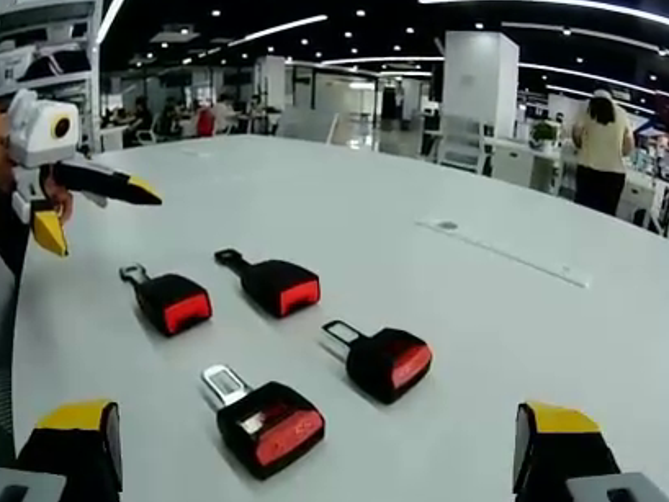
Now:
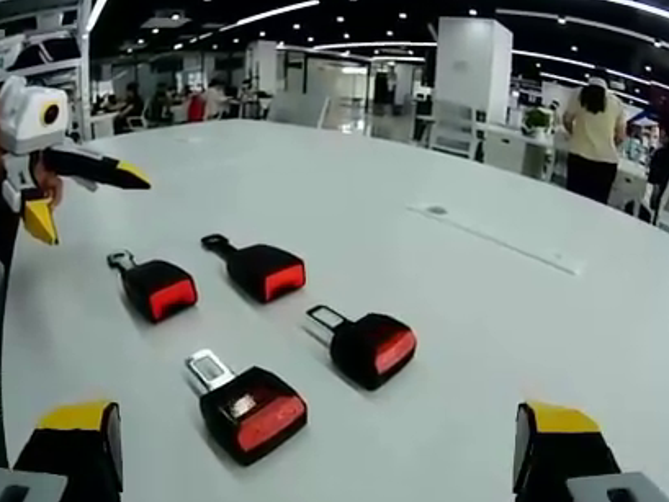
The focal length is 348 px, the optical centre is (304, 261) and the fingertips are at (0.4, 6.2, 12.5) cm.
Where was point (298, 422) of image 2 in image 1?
[316, 436]
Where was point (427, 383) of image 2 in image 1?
[443, 396]
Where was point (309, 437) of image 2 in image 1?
[327, 451]
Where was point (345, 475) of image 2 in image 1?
[362, 488]
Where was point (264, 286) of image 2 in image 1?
[279, 302]
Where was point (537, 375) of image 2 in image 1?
[548, 384]
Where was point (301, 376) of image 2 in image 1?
[318, 391]
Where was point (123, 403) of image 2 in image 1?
[123, 405]
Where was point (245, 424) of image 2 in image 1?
[263, 439]
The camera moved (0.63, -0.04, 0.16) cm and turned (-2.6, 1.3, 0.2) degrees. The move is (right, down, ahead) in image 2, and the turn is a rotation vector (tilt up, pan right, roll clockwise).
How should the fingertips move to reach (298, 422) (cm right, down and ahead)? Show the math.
Match in image 1: (316, 436)
Lens distortion: too large to triangulate
Depth by eye ≈ 19.1 cm
Right of the camera ≈ -0.4 cm
Down from the camera ≈ 9.6 cm
Offset = (right, down, depth) - fingertips = (-0.4, 9.6, 19.1) - (0.4, 6.2, 12.5) = (-0.8, 3.4, 6.6) cm
Would closing now pinch that exact spot? no
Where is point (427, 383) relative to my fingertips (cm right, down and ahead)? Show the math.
Match in image 1: (443, 396)
Lens distortion: too large to triangulate
Depth by eye ≈ 23.9 cm
Right of the camera ≈ 9.2 cm
Down from the camera ≈ 9.2 cm
Offset = (right, down, depth) - fingertips = (9.2, 9.2, 23.9) - (0.4, 6.2, 12.5) = (8.8, 3.0, 11.4) cm
Would closing now pinch that exact spot? no
